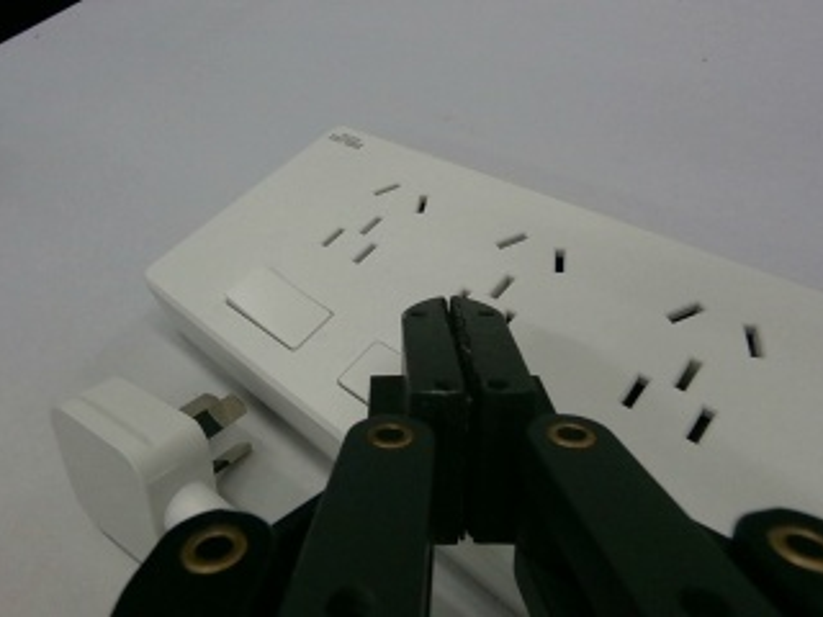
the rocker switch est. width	0.013 m.
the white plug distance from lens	0.108 m.
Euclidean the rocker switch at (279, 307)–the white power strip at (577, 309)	0.071 m.
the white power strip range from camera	0.124 m.
